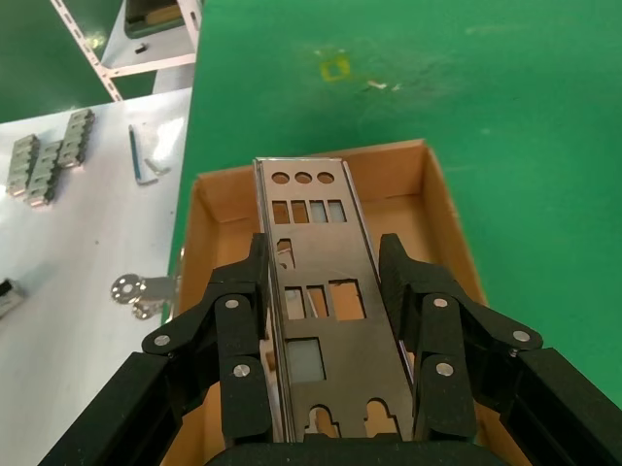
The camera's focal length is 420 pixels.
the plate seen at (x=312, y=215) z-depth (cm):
19.0
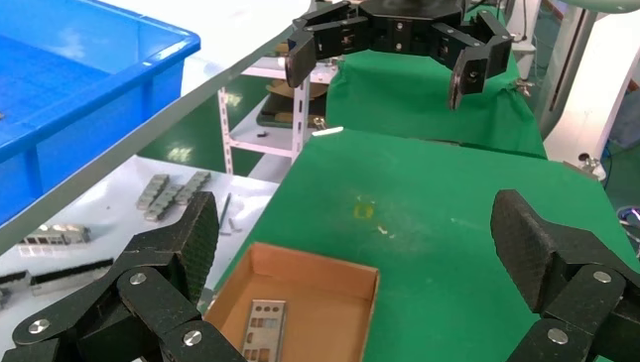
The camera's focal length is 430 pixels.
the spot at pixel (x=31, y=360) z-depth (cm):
8.4
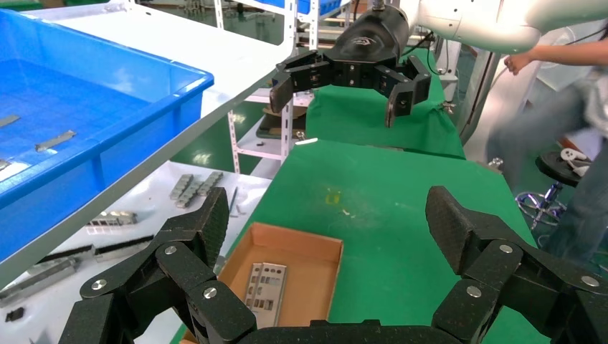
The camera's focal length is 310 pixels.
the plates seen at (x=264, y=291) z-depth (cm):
52.2
